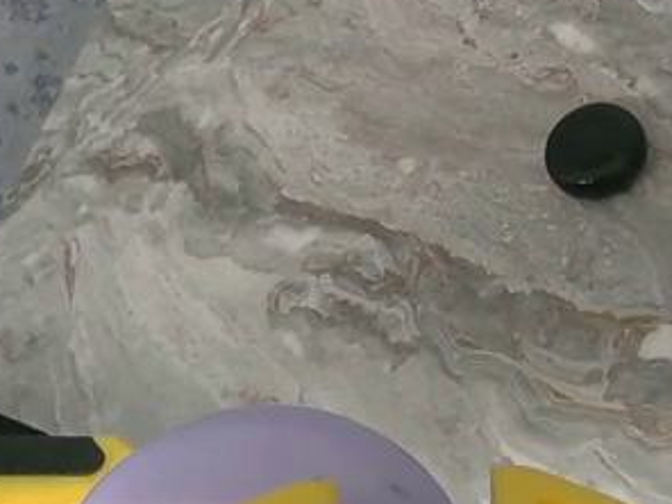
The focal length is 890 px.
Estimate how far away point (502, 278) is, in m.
0.434
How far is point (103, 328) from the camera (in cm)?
56.4
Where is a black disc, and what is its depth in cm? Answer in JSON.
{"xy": [595, 150], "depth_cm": 41.8}
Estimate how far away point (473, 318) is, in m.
0.433
